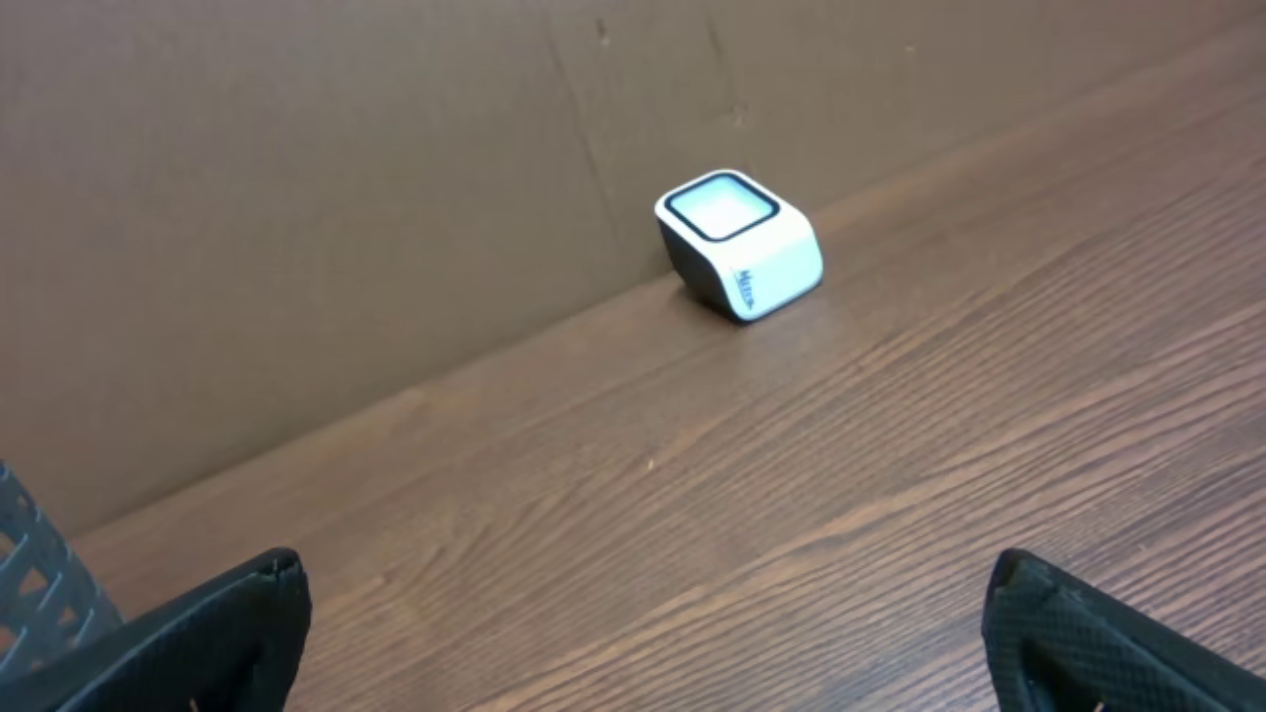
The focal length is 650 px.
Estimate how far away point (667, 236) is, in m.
0.539
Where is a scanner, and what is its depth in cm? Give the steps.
Position in the image: (738, 246)
Opposite edges: (680, 272), (800, 212)
Size in pixels = sqrt((800 - 680)^2 + (272 - 212)^2) = 134 px
Real size: about 10.9 cm
Depth = focal length * real size / size in pixels = 650 * 10.9 / 134 = 52.9 cm
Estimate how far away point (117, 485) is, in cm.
59.6
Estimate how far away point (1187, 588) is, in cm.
23.4
